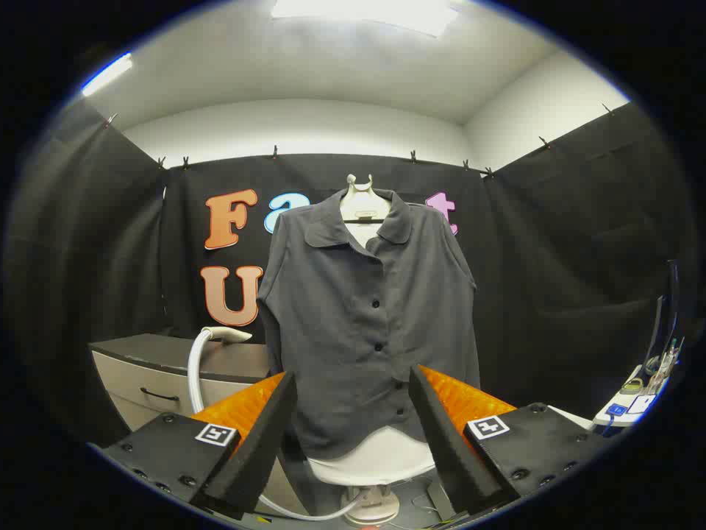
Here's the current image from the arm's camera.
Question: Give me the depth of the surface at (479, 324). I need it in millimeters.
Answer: Looks like 1114 mm.

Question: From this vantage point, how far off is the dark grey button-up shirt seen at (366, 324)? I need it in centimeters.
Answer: 44.8 cm, roughly.

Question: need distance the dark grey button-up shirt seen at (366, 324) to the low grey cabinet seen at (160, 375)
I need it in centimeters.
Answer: Approximately 48.6 cm.

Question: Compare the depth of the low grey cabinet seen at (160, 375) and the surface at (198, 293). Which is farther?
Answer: The surface at (198, 293), it's more distant.

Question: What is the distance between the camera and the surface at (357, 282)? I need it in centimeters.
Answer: The surface at (357, 282) sits about 47.2 cm away.

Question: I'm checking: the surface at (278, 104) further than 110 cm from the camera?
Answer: yes

